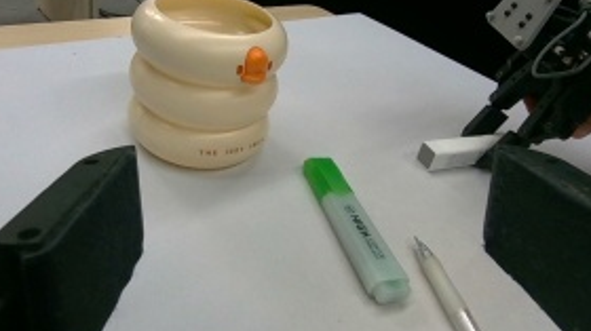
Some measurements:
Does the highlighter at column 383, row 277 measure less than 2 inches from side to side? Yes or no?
Yes.
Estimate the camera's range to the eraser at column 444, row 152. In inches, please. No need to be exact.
~15 inches.
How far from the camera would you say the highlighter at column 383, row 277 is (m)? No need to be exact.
~0.25 meters.
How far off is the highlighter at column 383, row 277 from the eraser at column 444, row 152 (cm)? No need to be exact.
~16 centimeters.
